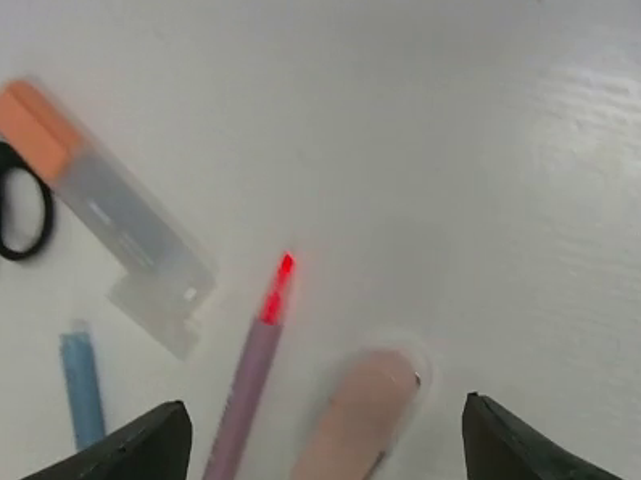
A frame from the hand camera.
Measured at the fingertips, my distance to the pink eraser at (356, 429) is 54 mm.
